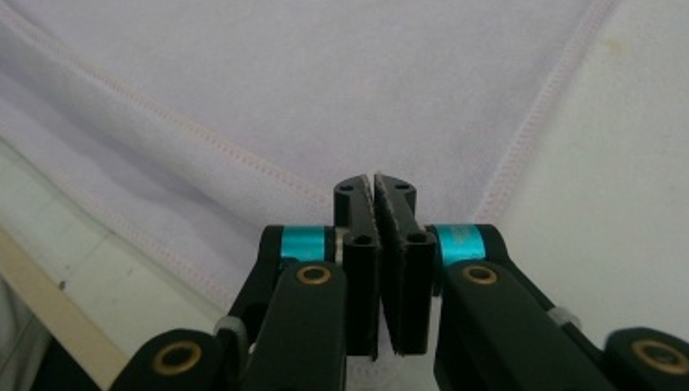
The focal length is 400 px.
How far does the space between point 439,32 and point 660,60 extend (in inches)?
3.28

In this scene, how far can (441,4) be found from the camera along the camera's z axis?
19.2cm

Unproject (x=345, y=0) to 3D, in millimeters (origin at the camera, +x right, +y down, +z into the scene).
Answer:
(0, -100, 206)

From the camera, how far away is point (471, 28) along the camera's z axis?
180mm

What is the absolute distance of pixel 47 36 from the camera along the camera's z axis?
223mm

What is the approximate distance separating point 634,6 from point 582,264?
0.12 metres

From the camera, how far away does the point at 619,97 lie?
0.15m

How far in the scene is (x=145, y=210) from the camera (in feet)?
0.51

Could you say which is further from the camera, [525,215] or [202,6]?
[202,6]

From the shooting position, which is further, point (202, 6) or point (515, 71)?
point (202, 6)

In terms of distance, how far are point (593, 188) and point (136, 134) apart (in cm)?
17.7

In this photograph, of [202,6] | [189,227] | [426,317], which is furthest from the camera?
[202,6]

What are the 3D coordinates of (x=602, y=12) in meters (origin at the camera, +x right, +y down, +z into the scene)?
(0.108, -0.077, 0.172)

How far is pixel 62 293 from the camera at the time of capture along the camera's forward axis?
141mm

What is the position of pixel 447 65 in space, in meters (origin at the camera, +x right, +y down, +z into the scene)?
(0.043, -0.054, 0.170)

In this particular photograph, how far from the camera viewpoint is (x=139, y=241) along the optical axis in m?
0.15

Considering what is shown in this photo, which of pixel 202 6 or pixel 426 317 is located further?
pixel 202 6

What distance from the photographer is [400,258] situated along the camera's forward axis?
0.08 meters

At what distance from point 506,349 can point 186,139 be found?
148 mm

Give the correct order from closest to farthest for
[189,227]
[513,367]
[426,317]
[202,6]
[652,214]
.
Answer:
[513,367], [426,317], [652,214], [189,227], [202,6]

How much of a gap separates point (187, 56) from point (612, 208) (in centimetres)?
19.5

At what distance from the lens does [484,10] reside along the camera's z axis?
185mm

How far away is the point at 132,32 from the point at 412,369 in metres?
0.23
